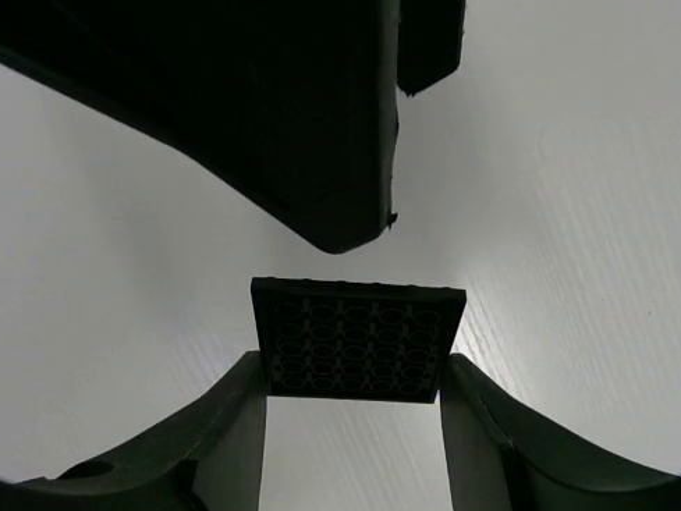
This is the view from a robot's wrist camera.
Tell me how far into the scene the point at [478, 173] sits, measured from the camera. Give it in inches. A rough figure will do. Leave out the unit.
10
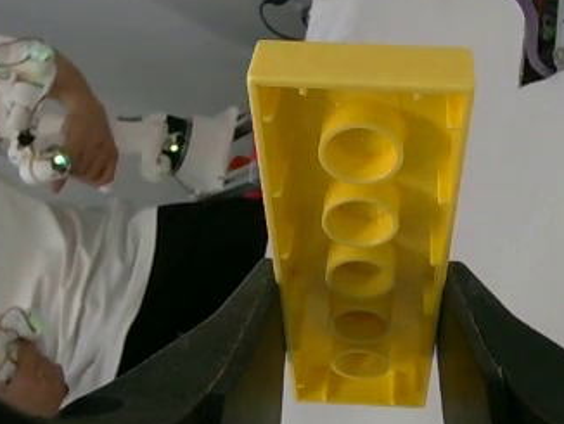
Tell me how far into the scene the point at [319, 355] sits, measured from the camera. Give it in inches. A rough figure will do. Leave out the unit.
6
